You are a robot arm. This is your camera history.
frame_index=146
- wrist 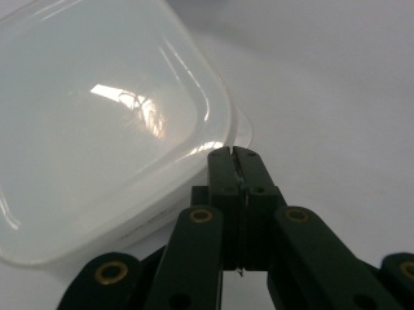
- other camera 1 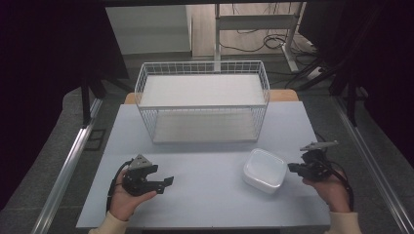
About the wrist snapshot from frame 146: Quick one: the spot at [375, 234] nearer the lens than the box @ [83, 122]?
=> yep
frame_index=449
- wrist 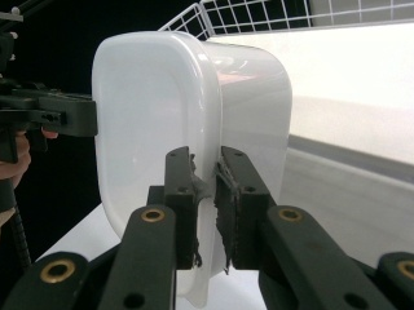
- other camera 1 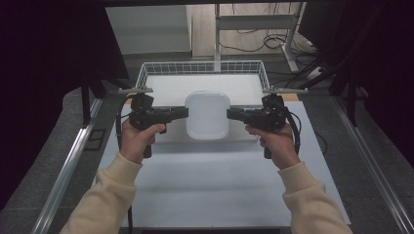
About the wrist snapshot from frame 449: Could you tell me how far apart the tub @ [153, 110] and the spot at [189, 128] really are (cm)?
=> roughly 3.9 cm
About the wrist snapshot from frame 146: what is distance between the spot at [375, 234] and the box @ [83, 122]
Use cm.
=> roughly 18.9 cm
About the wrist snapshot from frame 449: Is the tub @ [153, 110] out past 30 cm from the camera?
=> nope
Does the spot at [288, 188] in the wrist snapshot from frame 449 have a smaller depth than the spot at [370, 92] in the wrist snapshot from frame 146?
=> nope
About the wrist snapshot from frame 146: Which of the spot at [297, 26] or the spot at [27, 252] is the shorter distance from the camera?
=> the spot at [27, 252]
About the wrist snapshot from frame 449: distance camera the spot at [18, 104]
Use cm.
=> roughly 18.7 cm
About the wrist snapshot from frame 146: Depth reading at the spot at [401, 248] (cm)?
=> roughly 15.2 cm
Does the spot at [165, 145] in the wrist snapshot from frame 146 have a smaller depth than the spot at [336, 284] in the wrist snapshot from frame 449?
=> nope
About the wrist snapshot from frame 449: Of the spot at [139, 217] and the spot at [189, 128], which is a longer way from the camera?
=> the spot at [189, 128]
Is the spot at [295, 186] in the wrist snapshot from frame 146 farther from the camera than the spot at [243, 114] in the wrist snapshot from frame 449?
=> yep
